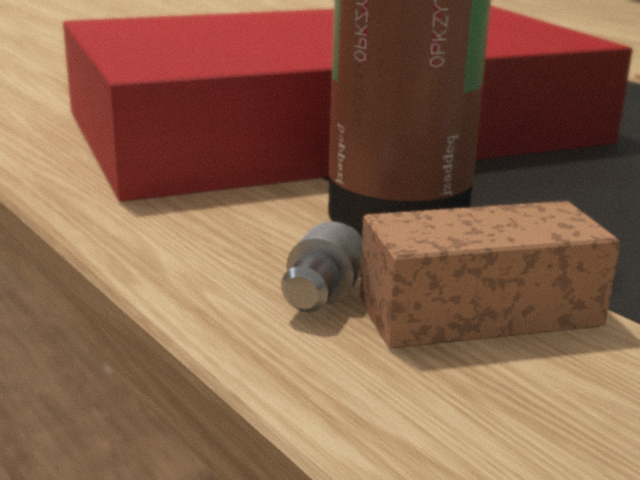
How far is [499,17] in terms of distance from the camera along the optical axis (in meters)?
0.439

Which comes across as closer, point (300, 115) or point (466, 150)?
point (466, 150)

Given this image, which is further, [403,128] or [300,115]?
[300,115]

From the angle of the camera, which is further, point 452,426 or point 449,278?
point 449,278

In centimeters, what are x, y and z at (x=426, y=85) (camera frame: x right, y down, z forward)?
(3.3, -4.7, 27.2)

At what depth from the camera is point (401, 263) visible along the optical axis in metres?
0.220

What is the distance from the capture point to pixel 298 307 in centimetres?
23.9

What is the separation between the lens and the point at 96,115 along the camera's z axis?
0.343 m

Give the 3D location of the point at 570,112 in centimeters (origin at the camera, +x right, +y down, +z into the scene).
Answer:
(10.8, -5.5, 38.1)

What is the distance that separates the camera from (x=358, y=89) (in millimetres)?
279

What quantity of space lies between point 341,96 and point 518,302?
0.094m

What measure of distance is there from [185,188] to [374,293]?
0.113 metres

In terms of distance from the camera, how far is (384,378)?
21.8cm

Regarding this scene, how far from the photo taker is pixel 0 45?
0.558 metres

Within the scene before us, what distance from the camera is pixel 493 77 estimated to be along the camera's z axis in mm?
359

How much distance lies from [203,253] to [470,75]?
0.332ft

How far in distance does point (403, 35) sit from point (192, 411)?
0.413 feet
